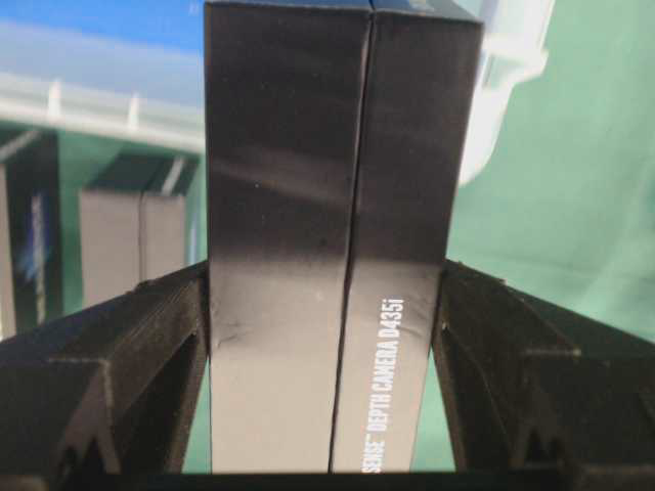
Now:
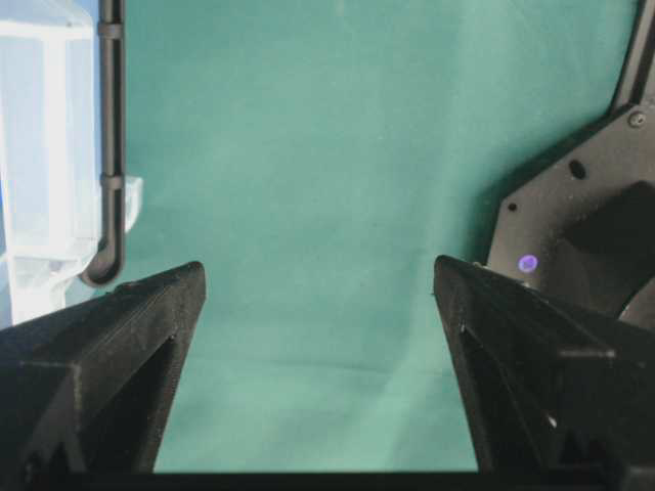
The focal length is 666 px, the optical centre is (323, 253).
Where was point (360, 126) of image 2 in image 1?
[616, 35]
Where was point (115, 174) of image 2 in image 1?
hidden
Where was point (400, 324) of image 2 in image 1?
[613, 227]
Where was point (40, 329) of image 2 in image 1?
on the gripper
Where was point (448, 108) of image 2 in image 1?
out of view
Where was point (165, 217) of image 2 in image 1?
hidden
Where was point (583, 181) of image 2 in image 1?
out of view
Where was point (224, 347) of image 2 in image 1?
[454, 237]
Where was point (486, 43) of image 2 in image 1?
out of view
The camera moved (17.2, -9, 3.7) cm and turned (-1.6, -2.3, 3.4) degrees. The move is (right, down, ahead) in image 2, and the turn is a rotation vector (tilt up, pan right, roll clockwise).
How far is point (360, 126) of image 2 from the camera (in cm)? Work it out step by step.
Match in image 1: (616, 35)
Lens distortion: small
Without the rotation = (616, 35) rotated by (1.6, 2.3, -3.4) degrees = (637, -8)
Parallax in x = 637 - 360 = 277 px
Pixels from centre = 637 - 323 = 314 px
Depth = (focal length * move right - pixels from centre * move ahead) / parallax = (666 * 17.2 - 314 * 3.7) / 277 = (11455.2 - 1161.8) / 277 = 10293.4 / 277 = 37.2 cm
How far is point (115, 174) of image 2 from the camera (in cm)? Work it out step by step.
Match in image 1: hidden, so can't triangulate
Estimated depth ~ 27.7 cm
